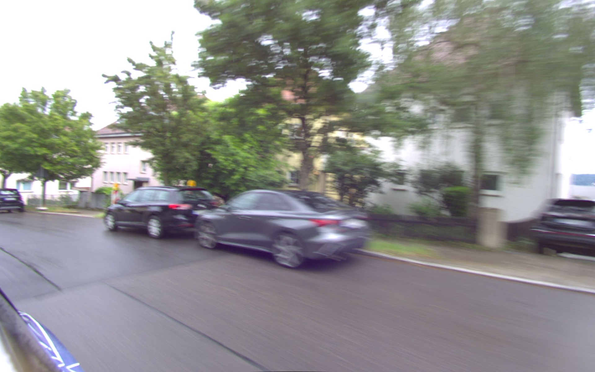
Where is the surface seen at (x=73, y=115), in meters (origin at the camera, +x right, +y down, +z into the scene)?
(-16.79, -5.18, 23.65)

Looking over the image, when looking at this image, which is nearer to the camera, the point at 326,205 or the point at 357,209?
the point at 326,205

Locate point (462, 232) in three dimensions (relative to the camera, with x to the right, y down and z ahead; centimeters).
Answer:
(571, 154, 1040)

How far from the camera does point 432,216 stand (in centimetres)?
1171

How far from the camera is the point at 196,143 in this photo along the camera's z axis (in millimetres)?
14542

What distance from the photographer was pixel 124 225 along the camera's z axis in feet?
31.8

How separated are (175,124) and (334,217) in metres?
10.6

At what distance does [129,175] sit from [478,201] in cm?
3031

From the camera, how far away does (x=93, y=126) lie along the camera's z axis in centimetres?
2238

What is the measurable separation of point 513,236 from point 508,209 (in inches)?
178

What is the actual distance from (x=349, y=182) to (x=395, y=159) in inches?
191

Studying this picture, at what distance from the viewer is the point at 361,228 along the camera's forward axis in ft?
18.7

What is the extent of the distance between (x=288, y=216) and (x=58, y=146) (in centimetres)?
2176

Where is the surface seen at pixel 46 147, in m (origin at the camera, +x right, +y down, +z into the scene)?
(-17.60, -2.58, 22.05)

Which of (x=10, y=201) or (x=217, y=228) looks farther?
(x=10, y=201)

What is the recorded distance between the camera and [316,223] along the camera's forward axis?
5222mm

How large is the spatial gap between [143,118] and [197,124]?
232cm

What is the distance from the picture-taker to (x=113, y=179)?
32073mm

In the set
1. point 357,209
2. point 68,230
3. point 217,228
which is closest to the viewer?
point 357,209

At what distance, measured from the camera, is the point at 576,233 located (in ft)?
25.5

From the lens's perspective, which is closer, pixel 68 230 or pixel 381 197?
pixel 68 230

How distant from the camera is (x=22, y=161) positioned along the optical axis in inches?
866

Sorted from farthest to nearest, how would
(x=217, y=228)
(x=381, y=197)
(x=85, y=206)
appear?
(x=85, y=206) > (x=381, y=197) > (x=217, y=228)
